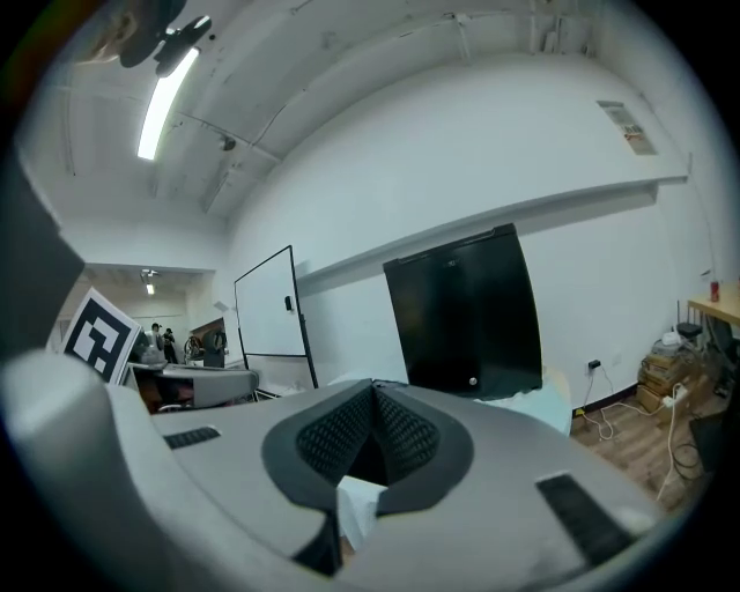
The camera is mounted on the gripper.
> What's the camera depth reading for the point at (273, 143) (feet)? Round it.
5 feet.
> Which of these is closer to the viewer: the point at (318, 360) or the point at (500, 379)?
The point at (500, 379).
> The point at (411, 300) or the point at (339, 150), which one's closer?
The point at (411, 300).
> how far away is the point at (350, 369) from the camera in this shot
Measure in feet. Round it.
5 feet.
> What's the distance from my viewpoint to the point at (337, 242) (feet)? Round it.
4 feet.
> Determine the distance from the point at (500, 379) to the point at (318, 360). Measure in feet. Round it.
5 feet.
> So how far is the point at (337, 242) from the point at (273, 143) (feet)? Round it.
5 feet.
